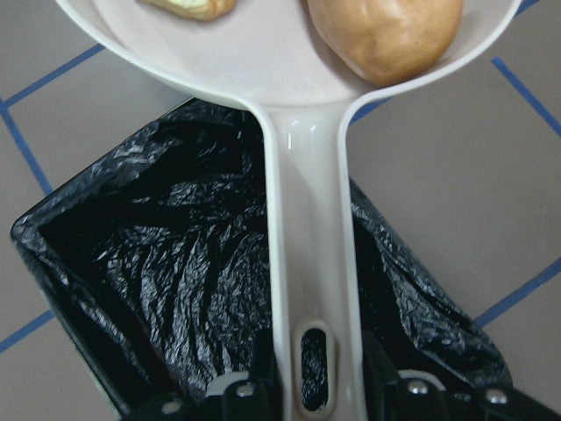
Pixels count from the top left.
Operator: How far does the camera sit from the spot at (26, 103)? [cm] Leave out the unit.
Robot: 45.5
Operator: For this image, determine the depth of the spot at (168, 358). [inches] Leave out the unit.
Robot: 14.9
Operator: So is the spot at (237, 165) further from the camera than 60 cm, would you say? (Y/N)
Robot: N
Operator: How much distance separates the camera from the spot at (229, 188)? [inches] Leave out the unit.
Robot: 15.0
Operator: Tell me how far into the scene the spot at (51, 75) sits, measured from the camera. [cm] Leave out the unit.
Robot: 46.1
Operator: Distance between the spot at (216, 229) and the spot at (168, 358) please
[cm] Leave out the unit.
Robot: 12.7
